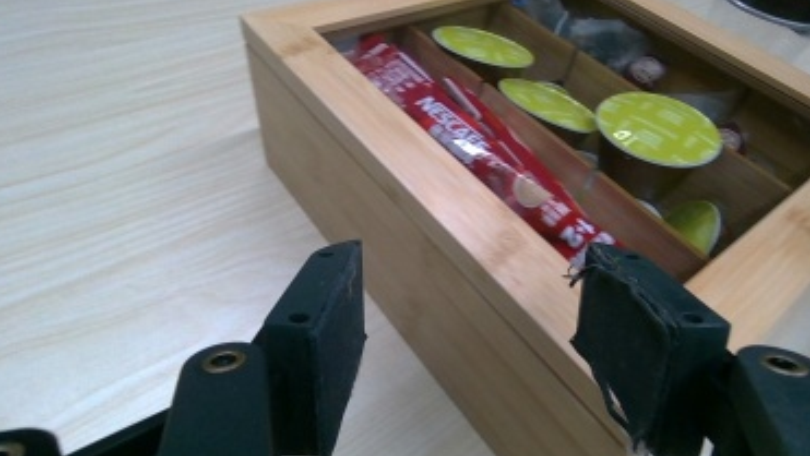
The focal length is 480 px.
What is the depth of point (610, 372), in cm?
8.9
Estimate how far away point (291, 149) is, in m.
0.232
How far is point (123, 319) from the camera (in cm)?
20.5
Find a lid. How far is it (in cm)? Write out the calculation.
Location: (651, 125)
Opposite edges: (596, 114), (721, 145)
Span in pixels = √((721 - 596)² + (145 - 114)²) = 129 px
True span ≈ 5.4 cm
Depth = focal length × true span / span in pixels = 480 × 5.4 / 129 = 20.1 cm
